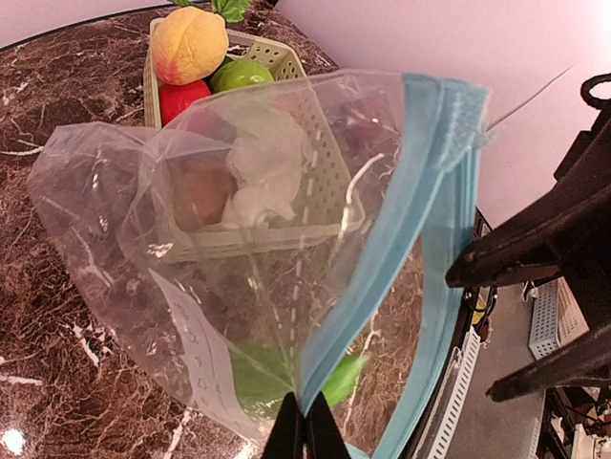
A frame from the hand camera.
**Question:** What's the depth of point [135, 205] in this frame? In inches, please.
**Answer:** 11.1

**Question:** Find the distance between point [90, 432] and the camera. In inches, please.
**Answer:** 7.7

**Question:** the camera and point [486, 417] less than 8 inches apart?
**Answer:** No.

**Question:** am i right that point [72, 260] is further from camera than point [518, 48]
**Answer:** No.

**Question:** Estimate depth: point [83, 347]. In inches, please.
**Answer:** 8.8

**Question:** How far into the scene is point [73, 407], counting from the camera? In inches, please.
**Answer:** 7.7

